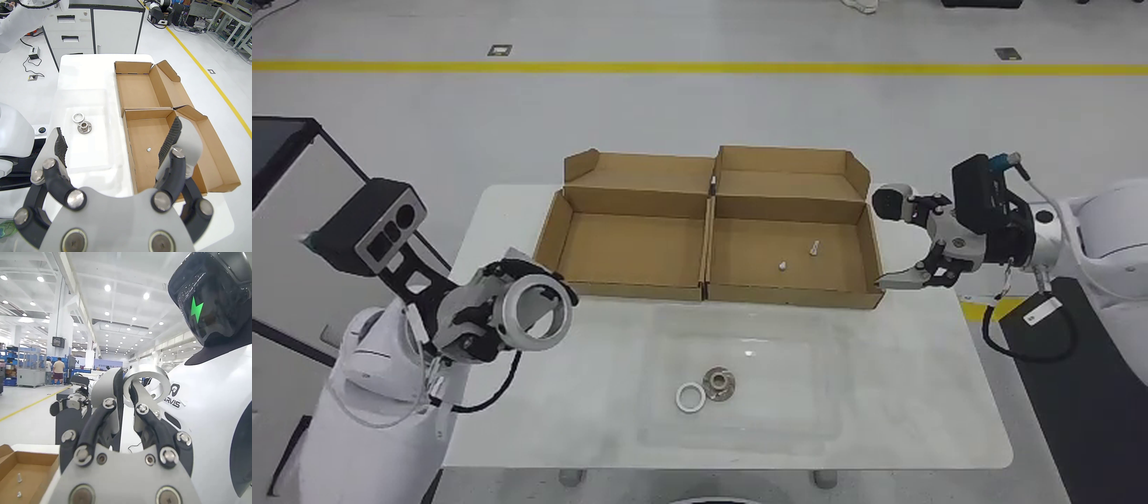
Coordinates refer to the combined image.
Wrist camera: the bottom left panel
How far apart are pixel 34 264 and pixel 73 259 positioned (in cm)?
152.1

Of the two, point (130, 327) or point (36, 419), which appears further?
point (130, 327)

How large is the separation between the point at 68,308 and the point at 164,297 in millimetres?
4566

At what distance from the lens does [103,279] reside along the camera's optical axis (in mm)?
4669

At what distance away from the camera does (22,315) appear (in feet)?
19.688

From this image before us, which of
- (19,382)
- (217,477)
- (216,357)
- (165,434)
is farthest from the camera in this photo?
(19,382)

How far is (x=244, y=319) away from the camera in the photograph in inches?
9.13

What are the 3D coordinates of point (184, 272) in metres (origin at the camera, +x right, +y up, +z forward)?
(0.139, 0.252, 0.257)

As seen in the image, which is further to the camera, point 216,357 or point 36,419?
point 36,419

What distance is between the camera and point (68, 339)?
571.6 centimetres

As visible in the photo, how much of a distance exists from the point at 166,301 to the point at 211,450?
21.762 feet

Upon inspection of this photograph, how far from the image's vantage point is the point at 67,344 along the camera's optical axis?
5.726m

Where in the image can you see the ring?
(153, 372)

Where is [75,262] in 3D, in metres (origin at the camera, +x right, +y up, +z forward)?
(-1.945, 4.403, 4.081)

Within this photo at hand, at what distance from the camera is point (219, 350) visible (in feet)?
0.865

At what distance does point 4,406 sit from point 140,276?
6246 mm

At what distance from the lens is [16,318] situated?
5.972 m

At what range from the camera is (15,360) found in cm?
507.2
